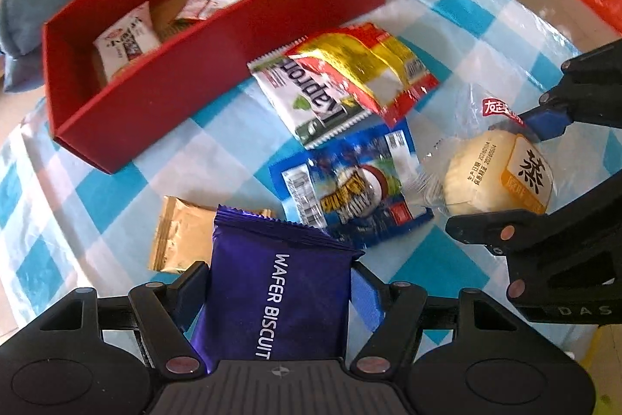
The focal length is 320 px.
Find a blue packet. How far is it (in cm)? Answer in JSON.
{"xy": [344, 186], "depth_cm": 18.7}
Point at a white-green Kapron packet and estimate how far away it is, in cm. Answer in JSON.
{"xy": [313, 106], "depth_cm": 20.5}
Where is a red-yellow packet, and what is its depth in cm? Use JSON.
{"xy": [361, 58], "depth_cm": 19.3}
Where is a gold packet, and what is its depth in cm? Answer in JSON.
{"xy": [185, 226], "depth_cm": 20.1}
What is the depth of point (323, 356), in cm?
12.7
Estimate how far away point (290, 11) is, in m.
0.203
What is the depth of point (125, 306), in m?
0.087
